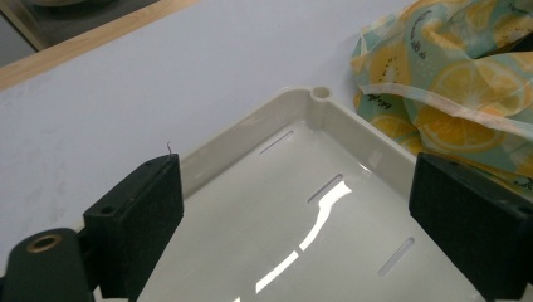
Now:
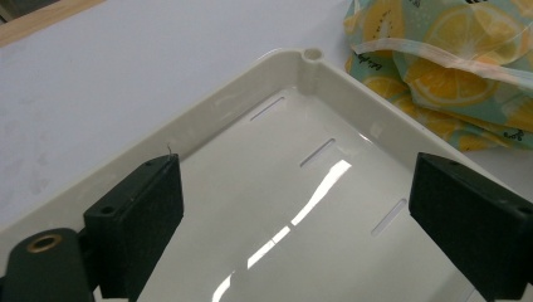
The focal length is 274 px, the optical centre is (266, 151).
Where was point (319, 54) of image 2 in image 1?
[327, 93]
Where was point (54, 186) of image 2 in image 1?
[70, 215]
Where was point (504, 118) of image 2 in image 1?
[510, 166]
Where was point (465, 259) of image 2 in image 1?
on the gripper
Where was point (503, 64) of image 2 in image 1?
[508, 116]
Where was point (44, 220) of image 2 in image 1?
hidden
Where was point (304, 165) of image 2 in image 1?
[312, 202]
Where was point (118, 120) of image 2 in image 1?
[134, 150]
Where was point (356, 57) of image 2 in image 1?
[364, 95]
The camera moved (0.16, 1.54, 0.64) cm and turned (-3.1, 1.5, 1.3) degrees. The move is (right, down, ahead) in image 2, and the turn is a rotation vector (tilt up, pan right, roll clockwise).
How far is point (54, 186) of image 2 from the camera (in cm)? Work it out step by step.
In image 1: (70, 215)
Lens distortion: small
Without the rotation = (70, 215) rotated by (3.1, -1.5, -1.3) degrees = (63, 205)
Shift in y = 205 - 186 = 19 px
Pixels from centre = 205 - 151 = 54 px
Depth = (focal length × move down - pixels from centre × move ahead) / shift = (274 × 1.54 - 54 × 0.64) / 19 = (421.96 - 34.56) / 19 = 387.4 / 19 = 20.4 cm
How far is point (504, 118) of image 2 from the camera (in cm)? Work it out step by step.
In image 1: (510, 166)
Lens distortion: small
Without the rotation = (510, 166) rotated by (3.1, -1.5, -1.3) degrees = (497, 146)
Shift in y = 146 - 118 = 28 px
Pixels from centre = 146 - 151 = -5 px
Depth = (focal length × move down - pixels from centre × move ahead) / shift = (274 × 1.54 - (-5) × 0.64) / 28 = (421.96 - (-3.2)) / 28 = 425.16 / 28 = 15.2 cm
